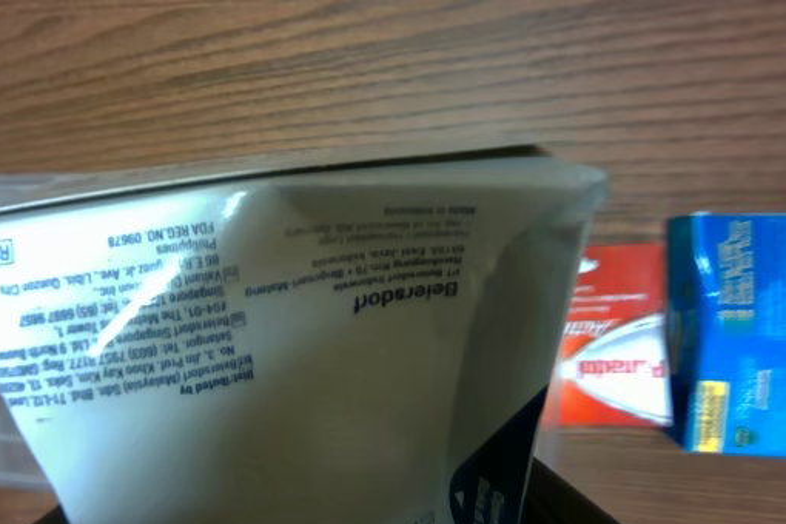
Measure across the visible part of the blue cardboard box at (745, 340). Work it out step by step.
Actual size ~ 11.0 cm
Edge pixels: (745, 214), (745, 453)
Size in pixels = 453 - 214 = 239 px
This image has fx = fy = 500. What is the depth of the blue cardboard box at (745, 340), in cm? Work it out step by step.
Distance = focal length * actual size / size in pixels = 500 * 11.0 / 239 = 23.0 cm
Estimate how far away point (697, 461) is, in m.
0.261
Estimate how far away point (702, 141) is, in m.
0.254
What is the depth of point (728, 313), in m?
0.226
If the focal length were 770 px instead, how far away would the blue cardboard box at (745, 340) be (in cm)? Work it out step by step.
Distance = focal length * actual size / size in pixels = 770 * 11.0 / 239 = 35.4 cm
